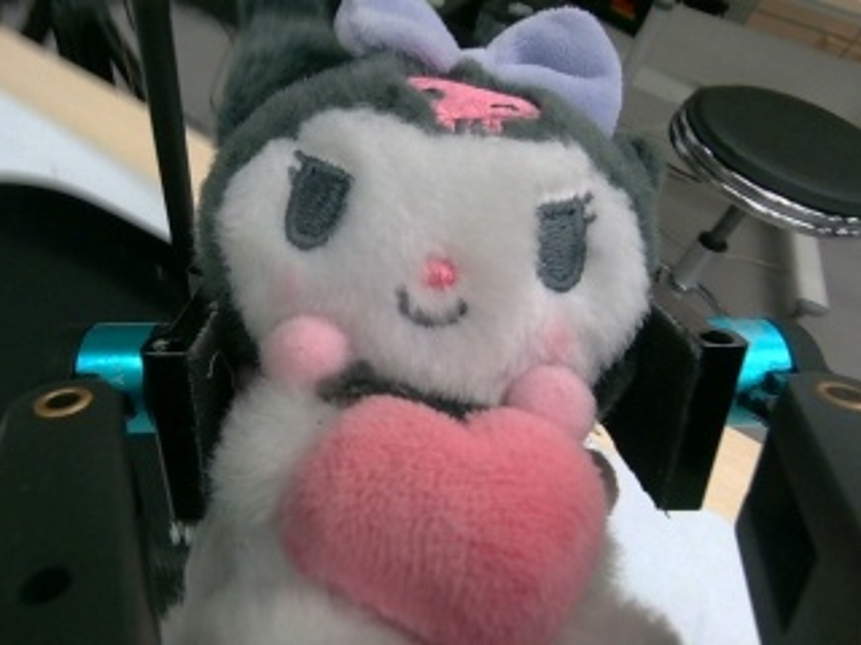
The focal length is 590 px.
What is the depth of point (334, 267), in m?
0.08
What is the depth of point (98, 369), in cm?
8.4
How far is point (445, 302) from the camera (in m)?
0.08
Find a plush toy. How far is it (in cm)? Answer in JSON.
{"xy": [423, 227], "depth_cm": 7.7}
